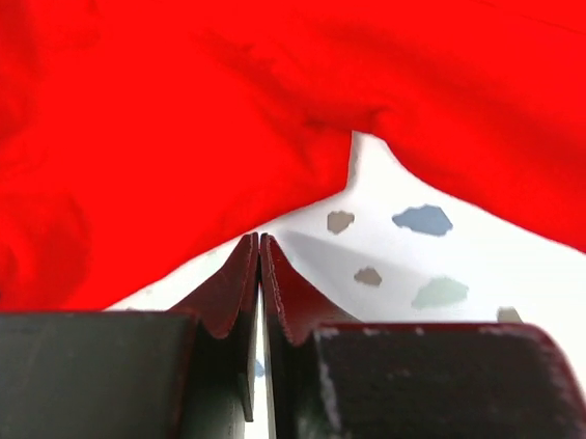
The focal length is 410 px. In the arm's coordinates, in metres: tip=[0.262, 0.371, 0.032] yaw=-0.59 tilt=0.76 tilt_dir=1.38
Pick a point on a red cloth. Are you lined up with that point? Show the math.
Red cloth: at (148, 99)
Going straight down, the gripper lands at: (266, 239)
Offset right in the image ≈ -0.049 m
Offset up in the image ≈ 0.053 m
Image right, in the arm's axes = (cos(yaw), sin(yaw)) = (cos(-0.59), sin(-0.59)) = (0.831, -0.556)
Image up, in the arm's axes = (-sin(yaw), cos(yaw)) = (0.556, 0.831)
Move = offset right × image right + offset up × image up = -0.049 × (0.831, -0.556) + 0.053 × (0.556, 0.831) = (-0.011, 0.071) m
Goal = tip + move = (0.262, 0.371) + (-0.011, 0.071) = (0.251, 0.442) m
Distance to move = √((-0.011)² + 0.071²) = 0.072 m
Lined up (within 0.02 m)? 0.072 ≥ 0.02, so no
